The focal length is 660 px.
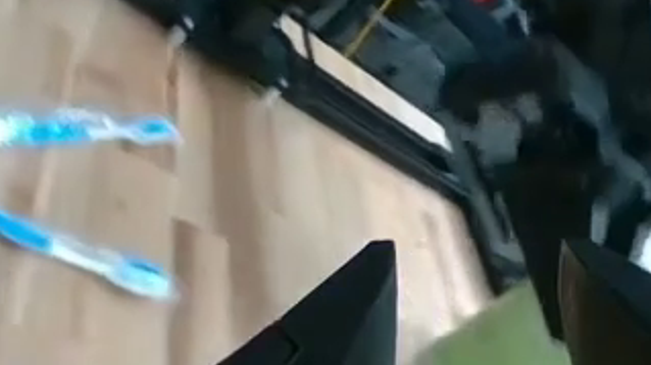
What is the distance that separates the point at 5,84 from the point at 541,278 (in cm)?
35.2

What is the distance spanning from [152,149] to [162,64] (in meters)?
0.110

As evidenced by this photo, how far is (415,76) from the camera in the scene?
3.775 meters

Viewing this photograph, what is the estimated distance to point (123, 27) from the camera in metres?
0.571

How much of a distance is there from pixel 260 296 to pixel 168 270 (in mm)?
74

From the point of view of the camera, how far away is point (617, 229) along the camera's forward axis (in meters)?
0.273

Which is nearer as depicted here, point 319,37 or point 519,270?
point 519,270

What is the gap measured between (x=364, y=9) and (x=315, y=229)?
7.321ft

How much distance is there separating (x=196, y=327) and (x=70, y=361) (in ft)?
0.280

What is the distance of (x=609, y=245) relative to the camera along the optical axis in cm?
27.3

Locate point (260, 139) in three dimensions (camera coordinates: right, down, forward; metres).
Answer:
(-0.056, -0.039, 0.612)

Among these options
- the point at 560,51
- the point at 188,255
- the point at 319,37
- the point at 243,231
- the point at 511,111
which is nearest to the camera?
the point at 560,51

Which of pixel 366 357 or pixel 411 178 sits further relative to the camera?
pixel 411 178

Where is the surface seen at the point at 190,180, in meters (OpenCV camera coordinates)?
(-0.097, -0.002, 0.508)

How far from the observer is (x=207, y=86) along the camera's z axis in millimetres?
604

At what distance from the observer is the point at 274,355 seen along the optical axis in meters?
0.069

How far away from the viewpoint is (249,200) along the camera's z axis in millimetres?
542

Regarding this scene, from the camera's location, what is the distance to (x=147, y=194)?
1.538 feet

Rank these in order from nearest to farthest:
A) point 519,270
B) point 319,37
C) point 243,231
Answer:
point 243,231
point 519,270
point 319,37

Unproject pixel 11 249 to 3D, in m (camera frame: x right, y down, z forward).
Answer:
(-0.160, 0.034, 0.371)

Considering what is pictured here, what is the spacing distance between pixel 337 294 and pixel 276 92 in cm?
58.9

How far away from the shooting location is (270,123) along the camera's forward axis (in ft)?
2.107

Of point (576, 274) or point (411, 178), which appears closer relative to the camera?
point (576, 274)
